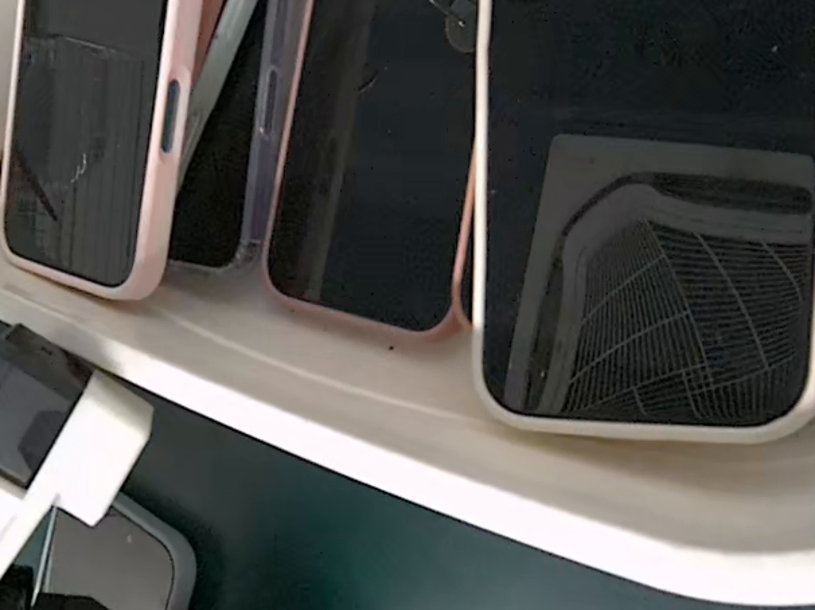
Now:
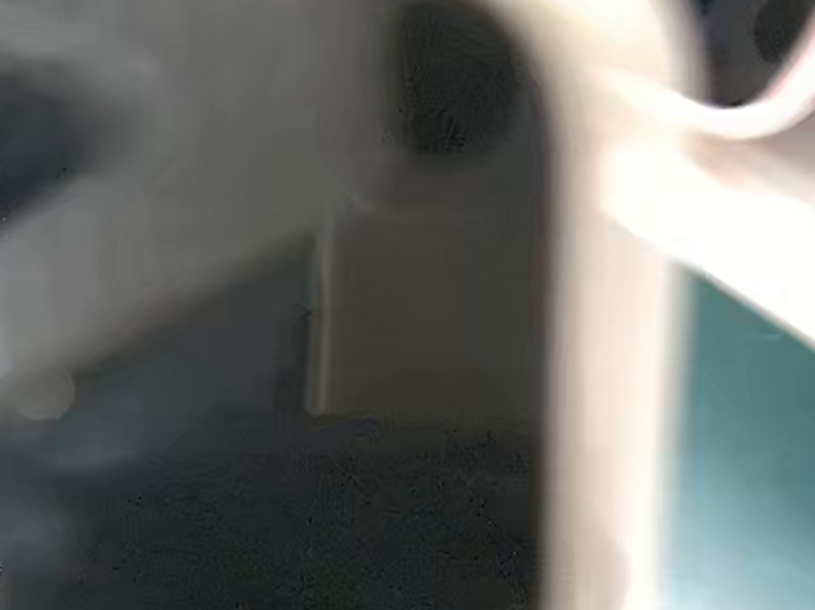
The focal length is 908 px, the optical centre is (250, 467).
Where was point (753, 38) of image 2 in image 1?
[116, 251]
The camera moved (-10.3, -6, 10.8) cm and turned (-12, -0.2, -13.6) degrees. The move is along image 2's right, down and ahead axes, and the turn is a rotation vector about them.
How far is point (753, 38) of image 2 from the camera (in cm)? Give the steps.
Same point in image 1: (116, 251)
Lens distortion: small, but non-square pixels can throw off triangulation
Depth ~ 15.4 cm
